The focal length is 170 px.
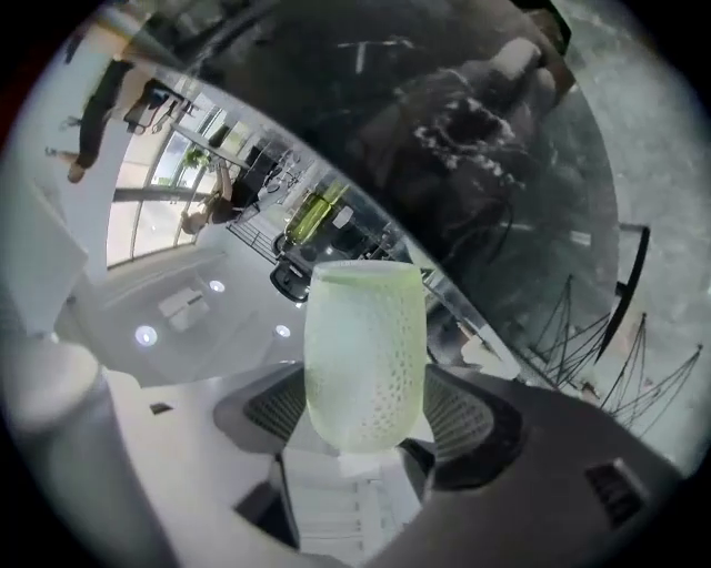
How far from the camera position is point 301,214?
13.39 inches

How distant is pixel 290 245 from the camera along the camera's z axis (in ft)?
1.251

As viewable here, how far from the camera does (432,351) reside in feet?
4.204

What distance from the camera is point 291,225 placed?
35.0 centimetres

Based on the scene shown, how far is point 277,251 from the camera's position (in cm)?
94.0

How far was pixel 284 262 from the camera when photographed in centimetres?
93.1

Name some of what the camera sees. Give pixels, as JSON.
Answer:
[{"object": "cup", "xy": [364, 352]}]

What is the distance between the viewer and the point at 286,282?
93.9 centimetres
